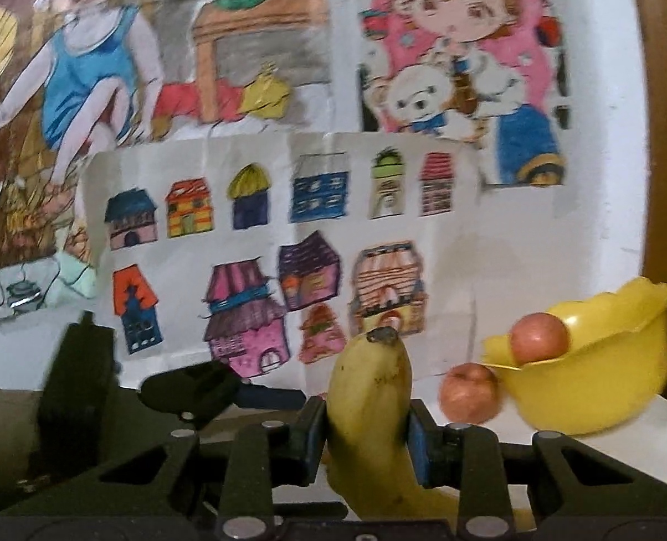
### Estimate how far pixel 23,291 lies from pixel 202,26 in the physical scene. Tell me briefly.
About 28.3 cm apart.

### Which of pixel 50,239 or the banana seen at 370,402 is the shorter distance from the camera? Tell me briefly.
The banana seen at 370,402.

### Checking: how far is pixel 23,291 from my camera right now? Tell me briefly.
The camera is 30.7 cm from pixel 23,291.

